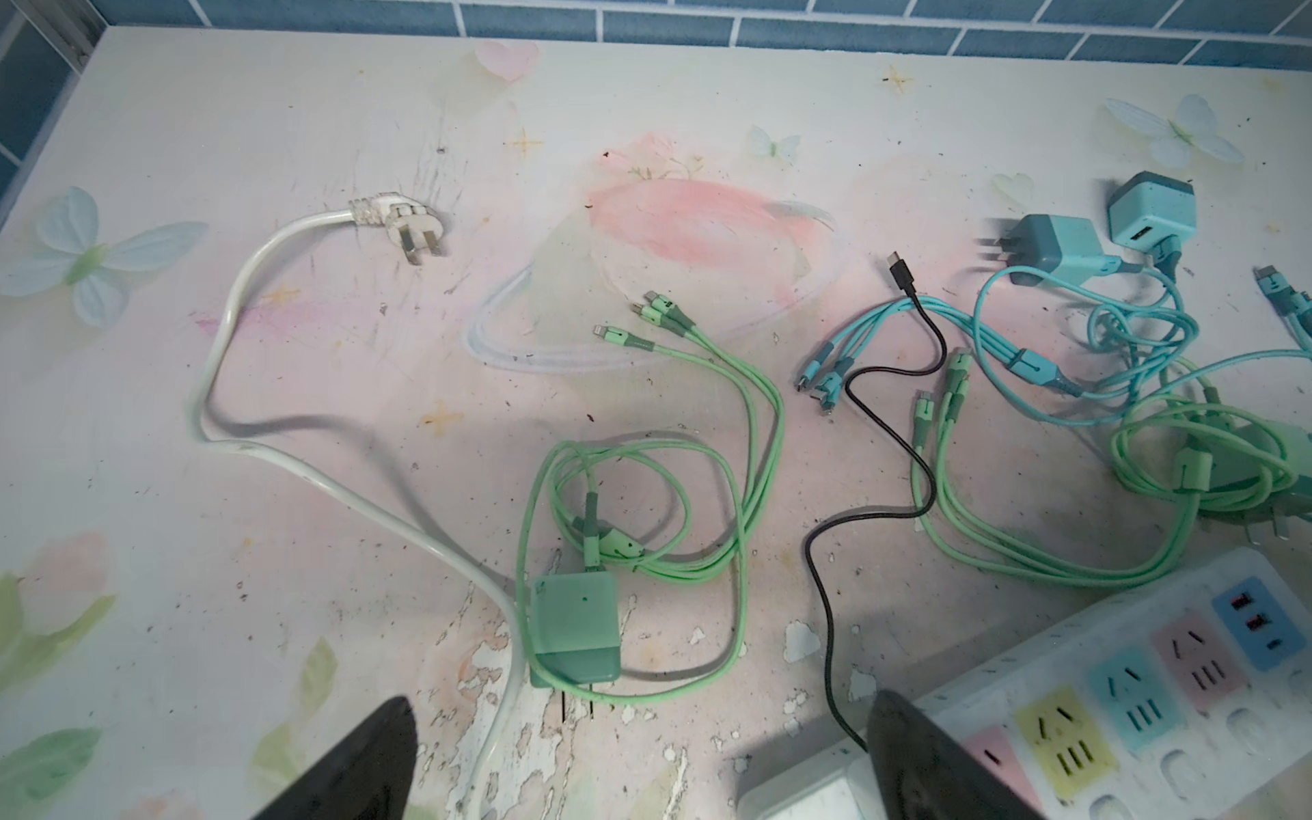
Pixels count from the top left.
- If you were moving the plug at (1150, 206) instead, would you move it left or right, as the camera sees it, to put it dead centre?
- Left
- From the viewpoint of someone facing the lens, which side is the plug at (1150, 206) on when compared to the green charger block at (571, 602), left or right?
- Left
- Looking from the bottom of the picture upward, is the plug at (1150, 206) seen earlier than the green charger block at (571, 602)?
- No
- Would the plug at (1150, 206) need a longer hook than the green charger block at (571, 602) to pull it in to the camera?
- Yes
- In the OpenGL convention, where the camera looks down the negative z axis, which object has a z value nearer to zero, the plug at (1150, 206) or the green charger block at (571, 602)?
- The green charger block
